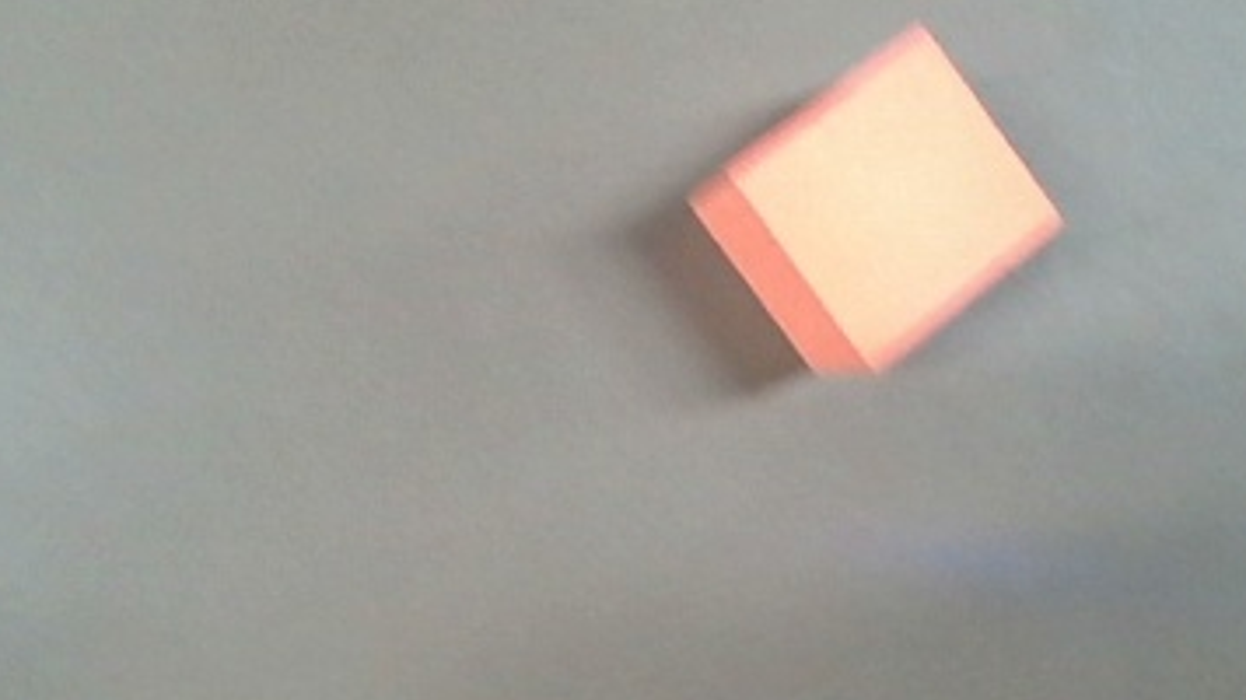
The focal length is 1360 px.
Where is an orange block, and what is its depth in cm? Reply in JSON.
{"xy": [887, 204], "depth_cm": 33.3}
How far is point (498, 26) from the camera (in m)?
0.379
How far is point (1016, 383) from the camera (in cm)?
40.1
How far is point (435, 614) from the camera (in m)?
0.382
